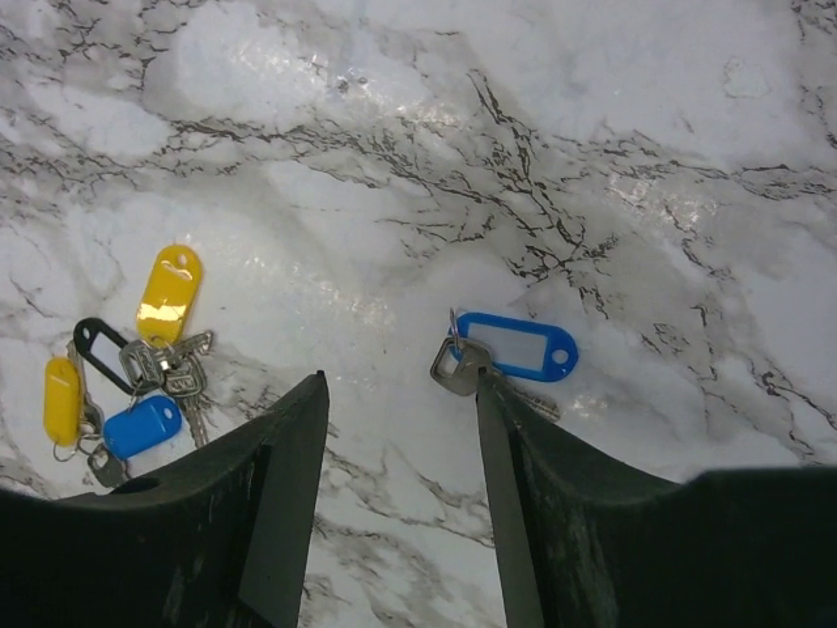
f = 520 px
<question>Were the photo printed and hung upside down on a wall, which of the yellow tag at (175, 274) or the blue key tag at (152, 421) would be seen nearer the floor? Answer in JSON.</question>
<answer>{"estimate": "the yellow tag"}</answer>
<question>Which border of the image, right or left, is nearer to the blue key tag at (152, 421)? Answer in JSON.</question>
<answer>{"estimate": "left"}</answer>
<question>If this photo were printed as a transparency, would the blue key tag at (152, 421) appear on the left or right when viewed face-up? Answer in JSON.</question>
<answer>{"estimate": "left"}</answer>
